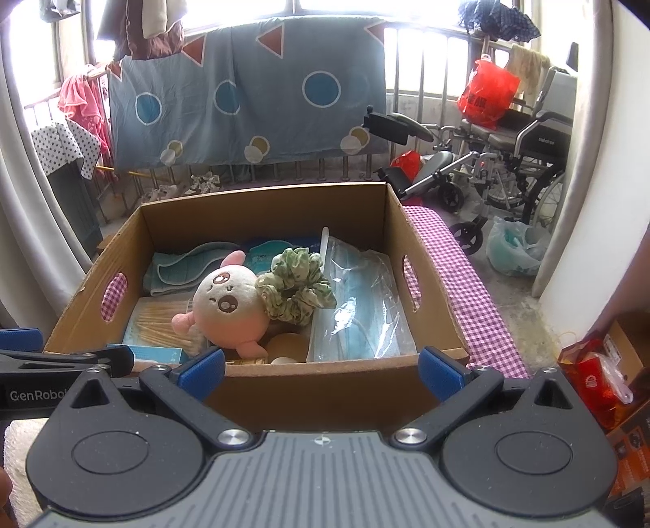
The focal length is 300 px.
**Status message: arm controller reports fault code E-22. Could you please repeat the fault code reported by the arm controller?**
E-22

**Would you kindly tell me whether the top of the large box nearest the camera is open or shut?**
The top of the box is open.

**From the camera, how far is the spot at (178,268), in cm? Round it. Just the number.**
39

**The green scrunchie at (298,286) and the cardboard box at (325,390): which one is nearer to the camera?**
cardboard box

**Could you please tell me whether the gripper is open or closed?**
It is open.

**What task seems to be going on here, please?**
Picking or placing small items in a box.

